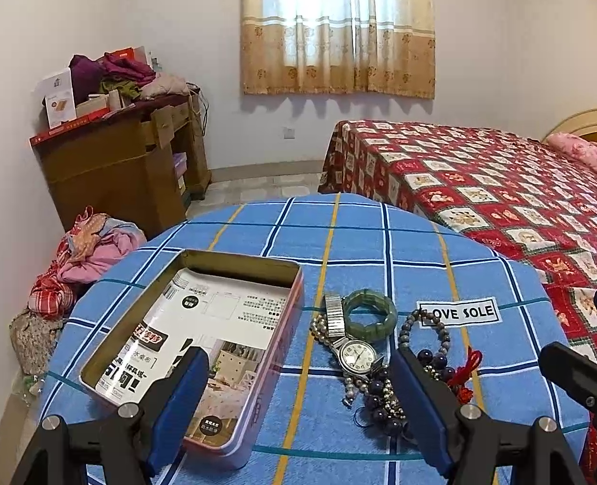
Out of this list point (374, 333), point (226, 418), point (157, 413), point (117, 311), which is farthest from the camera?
point (117, 311)

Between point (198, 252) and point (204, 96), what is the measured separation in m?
2.039

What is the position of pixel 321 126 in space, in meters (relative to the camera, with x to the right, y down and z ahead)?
(0.178, -0.907, 2.167)

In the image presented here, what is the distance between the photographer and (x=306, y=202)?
1.606 ft

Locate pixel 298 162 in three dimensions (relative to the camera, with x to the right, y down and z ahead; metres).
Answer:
(-0.002, -0.642, 2.312)

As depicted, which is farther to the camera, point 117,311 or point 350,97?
point 350,97

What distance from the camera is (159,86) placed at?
127.7 cm

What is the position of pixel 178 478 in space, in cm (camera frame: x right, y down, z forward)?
(-8.7, 16.6, 14.7)

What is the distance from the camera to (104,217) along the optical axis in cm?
107.8

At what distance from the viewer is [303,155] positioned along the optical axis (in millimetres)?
2289

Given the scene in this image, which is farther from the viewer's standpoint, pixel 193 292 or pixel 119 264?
pixel 119 264

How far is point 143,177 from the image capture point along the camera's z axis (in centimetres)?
107.7

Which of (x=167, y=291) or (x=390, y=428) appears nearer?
(x=390, y=428)

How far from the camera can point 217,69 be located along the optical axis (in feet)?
5.987

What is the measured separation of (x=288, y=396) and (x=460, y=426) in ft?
0.593

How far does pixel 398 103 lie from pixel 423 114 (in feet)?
0.770

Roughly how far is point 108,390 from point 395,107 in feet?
8.014

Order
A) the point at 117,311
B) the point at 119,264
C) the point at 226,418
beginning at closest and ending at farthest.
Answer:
the point at 226,418, the point at 117,311, the point at 119,264

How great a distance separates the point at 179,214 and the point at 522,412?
1546 millimetres

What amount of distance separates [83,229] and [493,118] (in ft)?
9.974

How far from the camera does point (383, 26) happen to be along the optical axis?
1.666 meters

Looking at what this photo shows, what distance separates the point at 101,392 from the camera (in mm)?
191

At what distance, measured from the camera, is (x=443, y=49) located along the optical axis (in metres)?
1.774
